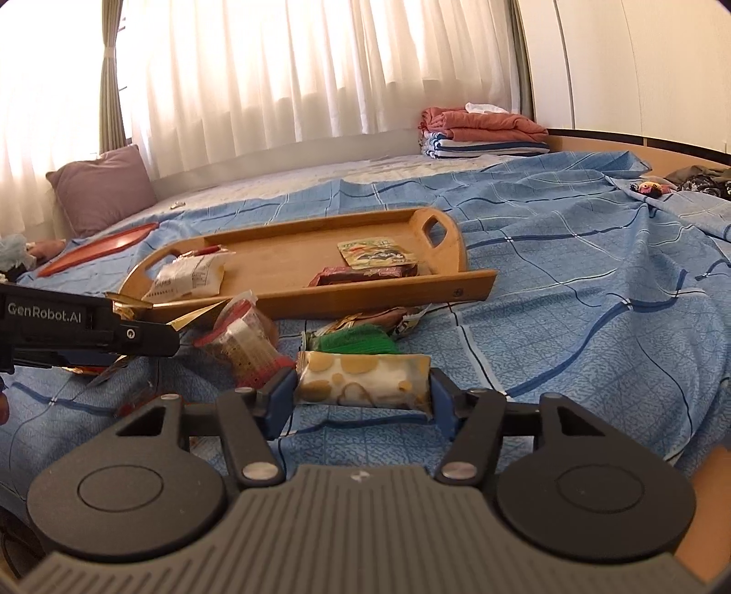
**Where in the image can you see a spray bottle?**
no spray bottle in this image

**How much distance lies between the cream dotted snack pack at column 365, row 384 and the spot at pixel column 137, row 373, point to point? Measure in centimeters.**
17.9

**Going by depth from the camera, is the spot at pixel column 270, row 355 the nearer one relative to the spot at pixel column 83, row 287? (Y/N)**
Y

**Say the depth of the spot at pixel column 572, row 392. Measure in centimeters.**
13.0

